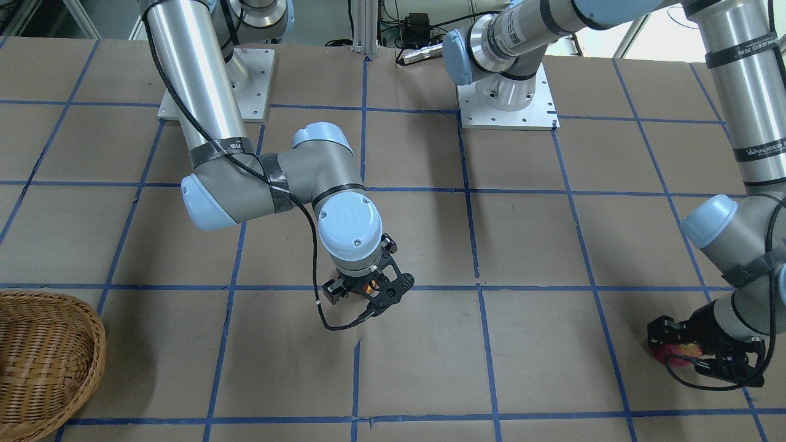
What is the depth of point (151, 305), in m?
0.816
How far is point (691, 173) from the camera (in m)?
1.035
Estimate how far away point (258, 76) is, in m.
1.111
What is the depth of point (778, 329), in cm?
55.5
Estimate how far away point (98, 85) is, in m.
1.090
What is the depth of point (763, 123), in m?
0.597
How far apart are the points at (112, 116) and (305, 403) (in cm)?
83.9
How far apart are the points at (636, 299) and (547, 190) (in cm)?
29.6
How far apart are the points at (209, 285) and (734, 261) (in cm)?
86.4
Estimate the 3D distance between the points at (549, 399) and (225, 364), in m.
0.585
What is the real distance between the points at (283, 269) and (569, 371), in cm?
58.2
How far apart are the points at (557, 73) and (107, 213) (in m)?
1.172
